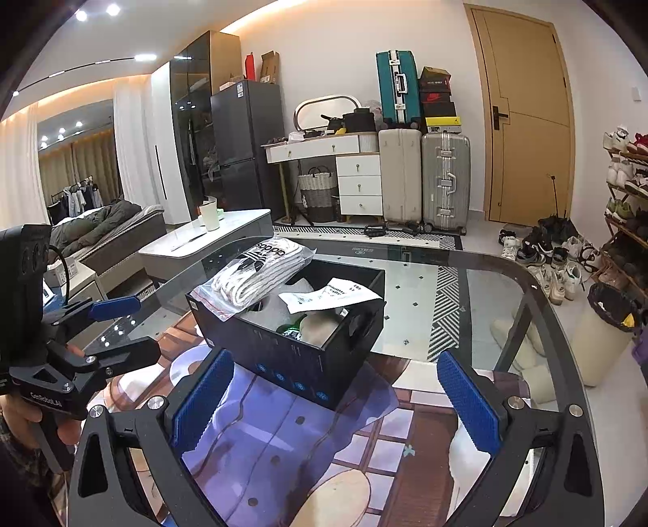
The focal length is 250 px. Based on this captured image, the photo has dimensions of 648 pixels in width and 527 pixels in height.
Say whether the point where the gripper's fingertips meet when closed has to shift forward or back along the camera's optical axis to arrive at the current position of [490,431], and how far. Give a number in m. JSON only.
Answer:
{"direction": "back", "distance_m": 0.074}

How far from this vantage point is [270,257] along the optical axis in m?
0.23

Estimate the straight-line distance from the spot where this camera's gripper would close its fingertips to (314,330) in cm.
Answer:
5.3

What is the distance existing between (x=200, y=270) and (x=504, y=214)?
2323 millimetres

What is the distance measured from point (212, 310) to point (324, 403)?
4.72 inches

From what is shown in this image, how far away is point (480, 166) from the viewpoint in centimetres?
170.4

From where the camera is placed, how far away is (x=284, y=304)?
0.23 meters

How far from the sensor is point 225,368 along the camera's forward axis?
0.312 feet

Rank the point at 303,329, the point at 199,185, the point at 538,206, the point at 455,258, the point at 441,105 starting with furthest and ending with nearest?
the point at 199,185 > the point at 538,206 > the point at 441,105 > the point at 455,258 > the point at 303,329

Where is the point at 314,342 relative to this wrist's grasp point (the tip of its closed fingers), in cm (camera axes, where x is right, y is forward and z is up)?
(-1.6, 4.4, -0.7)

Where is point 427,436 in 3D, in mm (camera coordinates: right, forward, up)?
(70, 154, -120)

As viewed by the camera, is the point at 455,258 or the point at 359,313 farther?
the point at 455,258

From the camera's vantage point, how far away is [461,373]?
82mm

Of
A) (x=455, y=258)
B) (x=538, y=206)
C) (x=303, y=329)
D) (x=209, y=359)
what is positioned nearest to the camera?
(x=209, y=359)

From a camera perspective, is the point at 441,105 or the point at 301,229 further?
the point at 301,229

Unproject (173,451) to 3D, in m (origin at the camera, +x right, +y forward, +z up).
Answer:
(-0.043, 0.044, -0.045)

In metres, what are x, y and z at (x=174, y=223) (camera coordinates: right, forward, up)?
(-2.277, 2.895, 0.801)

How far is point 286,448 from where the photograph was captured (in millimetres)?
158

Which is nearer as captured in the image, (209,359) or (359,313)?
(209,359)

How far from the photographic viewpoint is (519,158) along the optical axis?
149.6 centimetres

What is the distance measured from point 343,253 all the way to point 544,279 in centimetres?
102.9

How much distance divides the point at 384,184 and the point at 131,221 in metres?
1.90

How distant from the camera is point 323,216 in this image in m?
2.08

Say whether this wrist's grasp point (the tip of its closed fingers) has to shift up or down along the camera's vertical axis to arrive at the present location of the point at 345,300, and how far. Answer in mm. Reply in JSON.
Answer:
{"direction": "up", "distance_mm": 23}

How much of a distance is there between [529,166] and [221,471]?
2.48m

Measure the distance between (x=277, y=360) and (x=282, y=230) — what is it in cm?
198.3

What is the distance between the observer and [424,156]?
1474mm
